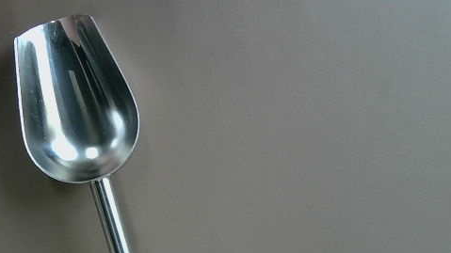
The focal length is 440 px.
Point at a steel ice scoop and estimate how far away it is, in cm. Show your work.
Pixel: (75, 99)
Edge pixels: (32, 161), (134, 148)
Size in the image = √((134 − 32)² + (161 − 148)²) = 103 px
True size ≈ 8.4 cm
Distance = focal length × true size / size in the image = 440 × 8.4 / 103 = 35.9 cm
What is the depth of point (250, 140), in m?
0.401
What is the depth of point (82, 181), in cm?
35.3
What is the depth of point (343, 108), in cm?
39.9
